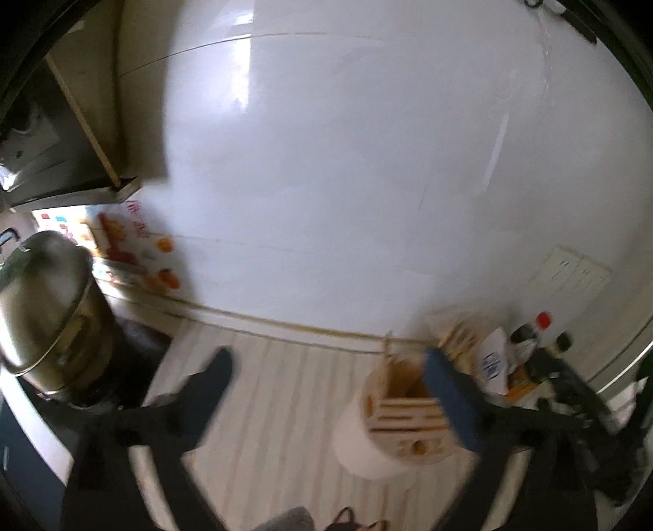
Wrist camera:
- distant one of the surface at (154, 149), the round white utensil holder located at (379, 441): The surface at (154, 149).
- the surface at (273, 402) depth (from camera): 0.410 m.
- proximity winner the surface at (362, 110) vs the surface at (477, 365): The surface at (362, 110).
